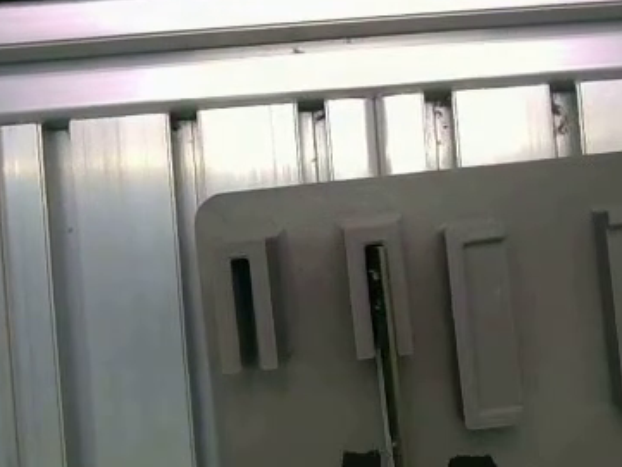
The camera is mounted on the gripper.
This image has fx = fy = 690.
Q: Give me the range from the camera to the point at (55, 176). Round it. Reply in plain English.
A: I'd estimate 22 cm.
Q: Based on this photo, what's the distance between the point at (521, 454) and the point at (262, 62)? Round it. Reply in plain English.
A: About 14 cm, straight-line.
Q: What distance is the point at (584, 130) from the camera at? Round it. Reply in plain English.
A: Maybe 21 cm.
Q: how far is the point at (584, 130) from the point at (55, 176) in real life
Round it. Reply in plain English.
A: I'd say 17 cm.
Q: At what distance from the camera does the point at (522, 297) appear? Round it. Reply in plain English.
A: 20 cm from the camera.
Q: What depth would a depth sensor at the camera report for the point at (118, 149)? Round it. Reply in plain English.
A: 22 cm, roughly.
